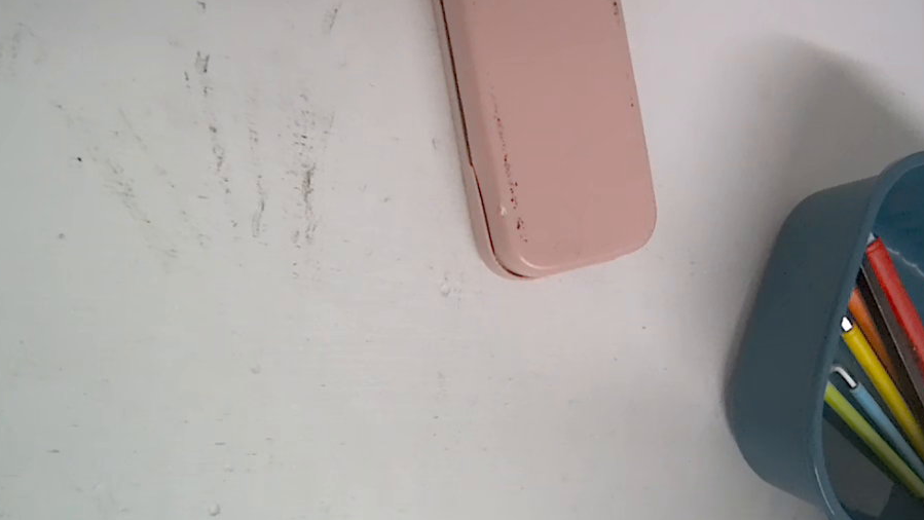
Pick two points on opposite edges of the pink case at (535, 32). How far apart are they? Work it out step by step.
True size ≈ 7.2 cm
Endpoints: (445, 48), (622, 17)
Size in pixels = √((622 - 445)² + (48 - 17)²) = 180 px
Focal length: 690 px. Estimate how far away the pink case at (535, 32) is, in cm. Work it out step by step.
Depth = focal length · true size / size in pixels = 690 · 7.2 / 180 = 27.6 cm
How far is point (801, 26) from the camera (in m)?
0.359
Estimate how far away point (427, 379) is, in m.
0.268
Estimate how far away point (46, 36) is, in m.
0.214
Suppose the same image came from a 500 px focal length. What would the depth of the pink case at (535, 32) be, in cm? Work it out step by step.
Depth = focal length · true size / size in pixels = 500 · 7.2 / 180 = 20.0 cm
